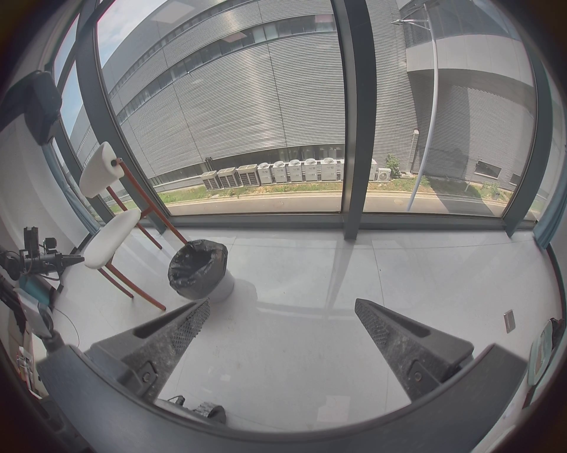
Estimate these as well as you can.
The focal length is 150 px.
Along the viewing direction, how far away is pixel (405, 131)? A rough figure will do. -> 49 centimeters.
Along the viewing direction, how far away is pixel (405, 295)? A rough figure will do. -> 51 centimeters.
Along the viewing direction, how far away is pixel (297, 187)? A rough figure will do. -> 81 centimeters.
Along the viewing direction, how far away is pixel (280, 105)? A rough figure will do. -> 54 centimeters.
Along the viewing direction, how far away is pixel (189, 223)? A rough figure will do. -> 108 centimeters.
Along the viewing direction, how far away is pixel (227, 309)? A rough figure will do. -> 62 centimeters.
